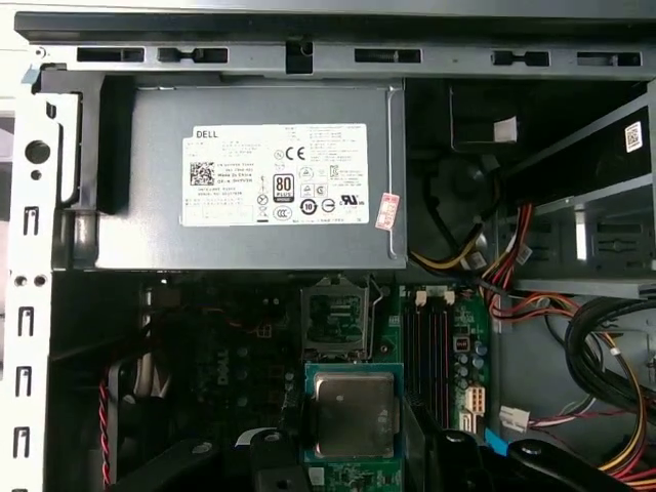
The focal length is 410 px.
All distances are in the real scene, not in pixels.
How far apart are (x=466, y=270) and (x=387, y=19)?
0.653ft

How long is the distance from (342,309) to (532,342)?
0.509ft

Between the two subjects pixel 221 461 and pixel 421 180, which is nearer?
pixel 221 461

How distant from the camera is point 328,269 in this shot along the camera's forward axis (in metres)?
0.17

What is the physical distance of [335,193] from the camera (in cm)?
17.0

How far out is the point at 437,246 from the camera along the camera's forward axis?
0.32 m

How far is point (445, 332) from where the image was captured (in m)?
0.30

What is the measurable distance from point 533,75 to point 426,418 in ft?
0.46

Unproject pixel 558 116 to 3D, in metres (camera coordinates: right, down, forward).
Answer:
(0.124, -0.073, 0.216)

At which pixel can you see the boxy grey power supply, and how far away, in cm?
(246, 174), 16.9 cm

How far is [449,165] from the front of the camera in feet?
1.06

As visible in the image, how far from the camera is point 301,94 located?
171 millimetres

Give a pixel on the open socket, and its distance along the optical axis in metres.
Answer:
(334, 317), 0.307 metres

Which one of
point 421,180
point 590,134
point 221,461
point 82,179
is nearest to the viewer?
point 221,461

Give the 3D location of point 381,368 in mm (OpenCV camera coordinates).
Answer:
(20, 45, 155)

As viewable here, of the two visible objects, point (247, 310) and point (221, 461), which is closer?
point (221, 461)

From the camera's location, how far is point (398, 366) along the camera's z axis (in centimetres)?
15.6

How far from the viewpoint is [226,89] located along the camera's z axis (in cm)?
17.1

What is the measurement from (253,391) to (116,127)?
207 mm

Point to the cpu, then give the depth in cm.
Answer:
[354, 409], 15.2 cm
